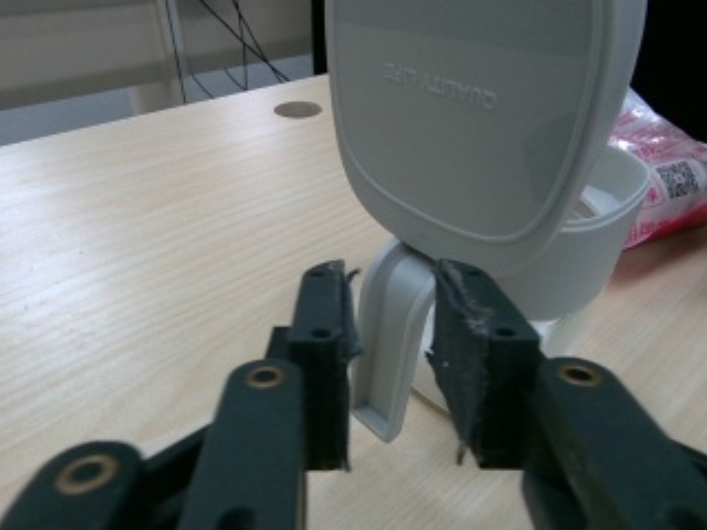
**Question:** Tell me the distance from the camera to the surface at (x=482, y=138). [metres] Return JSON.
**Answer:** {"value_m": 0.108}

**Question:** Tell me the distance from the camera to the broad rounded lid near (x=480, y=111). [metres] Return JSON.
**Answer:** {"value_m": 0.106}

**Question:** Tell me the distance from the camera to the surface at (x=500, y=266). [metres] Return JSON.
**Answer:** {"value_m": 0.109}

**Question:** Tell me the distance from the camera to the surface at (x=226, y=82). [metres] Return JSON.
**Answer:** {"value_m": 1.731}

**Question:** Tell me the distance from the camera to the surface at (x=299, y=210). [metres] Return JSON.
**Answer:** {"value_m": 0.333}

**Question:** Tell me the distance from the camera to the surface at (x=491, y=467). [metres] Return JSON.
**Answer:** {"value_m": 0.082}

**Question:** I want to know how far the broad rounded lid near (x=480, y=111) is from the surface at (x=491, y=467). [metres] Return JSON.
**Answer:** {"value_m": 0.073}

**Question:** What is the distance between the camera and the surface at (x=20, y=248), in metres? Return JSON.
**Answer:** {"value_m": 0.290}

